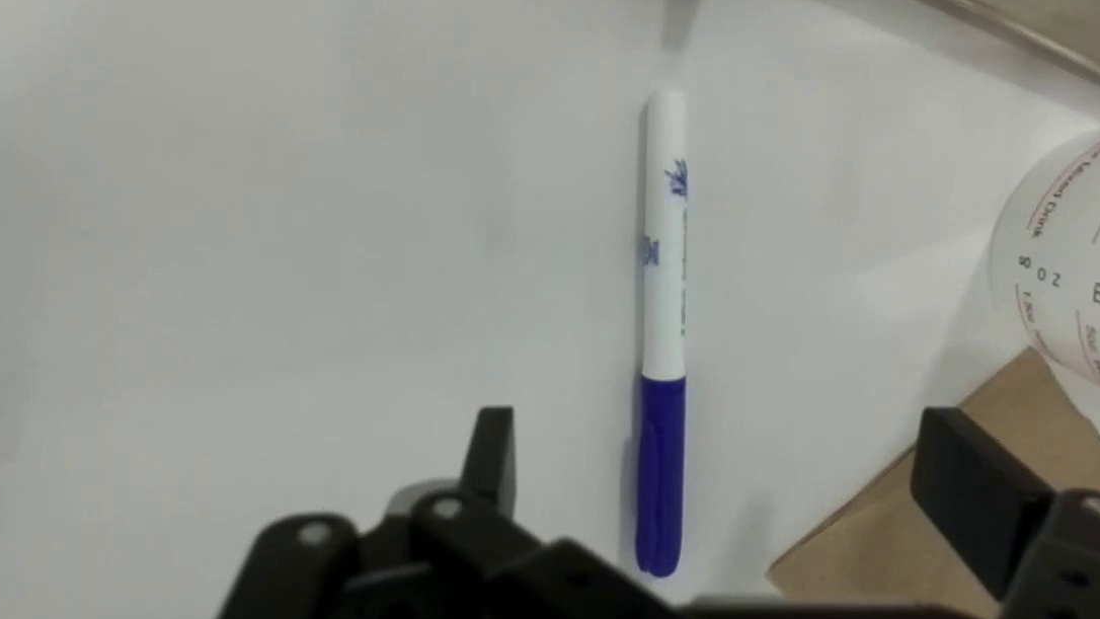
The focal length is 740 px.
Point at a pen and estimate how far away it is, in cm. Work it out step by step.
Pixel: (659, 492)
Edge pixels: (658, 575), (667, 89)
Size in pixels = √((667 − 658)² + (575 − 89)²) = 486 px
True size ≈ 13.7 cm
Depth = focal length × true size ÷ size in pixels = 740 × 13.7 ÷ 486 = 20.9 cm
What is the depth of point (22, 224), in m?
0.176
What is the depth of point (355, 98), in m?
0.177
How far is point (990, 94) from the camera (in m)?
0.195
